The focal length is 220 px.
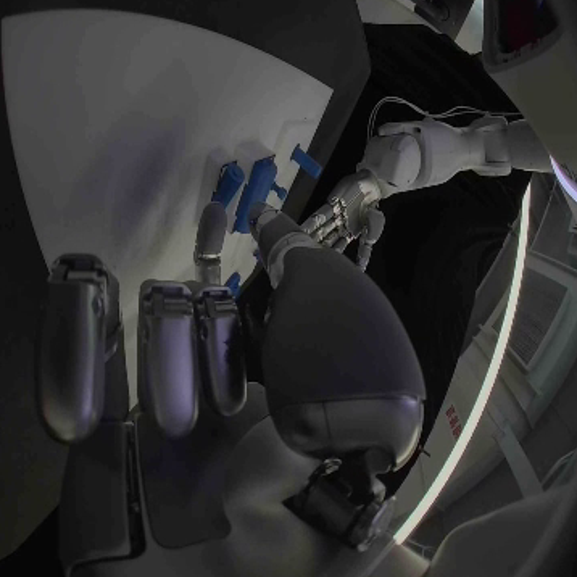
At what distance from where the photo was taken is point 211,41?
81 mm

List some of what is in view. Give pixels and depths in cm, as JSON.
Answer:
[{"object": "board", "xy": [107, 147], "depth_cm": 6.6}]

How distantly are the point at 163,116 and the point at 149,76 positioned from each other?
2.2 centimetres

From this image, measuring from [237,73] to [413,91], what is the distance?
1.245m

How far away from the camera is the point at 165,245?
151 millimetres

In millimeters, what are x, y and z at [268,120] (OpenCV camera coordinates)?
(-15, -131, 187)

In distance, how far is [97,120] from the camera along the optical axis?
54 mm

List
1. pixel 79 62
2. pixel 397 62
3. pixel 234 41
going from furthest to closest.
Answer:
pixel 397 62 > pixel 234 41 > pixel 79 62

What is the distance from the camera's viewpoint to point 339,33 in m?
0.208

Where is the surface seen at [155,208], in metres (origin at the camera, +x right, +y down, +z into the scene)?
(-0.085, -0.041, 0.119)

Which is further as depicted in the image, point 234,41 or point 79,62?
point 234,41

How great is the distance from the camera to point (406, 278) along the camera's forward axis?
92.6 centimetres

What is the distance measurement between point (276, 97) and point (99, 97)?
16.6 centimetres

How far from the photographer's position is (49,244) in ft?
0.192

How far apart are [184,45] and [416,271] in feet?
3.482

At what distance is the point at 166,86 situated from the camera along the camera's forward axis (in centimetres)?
7.6

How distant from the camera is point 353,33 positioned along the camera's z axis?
0.246 m

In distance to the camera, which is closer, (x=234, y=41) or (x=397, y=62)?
(x=234, y=41)
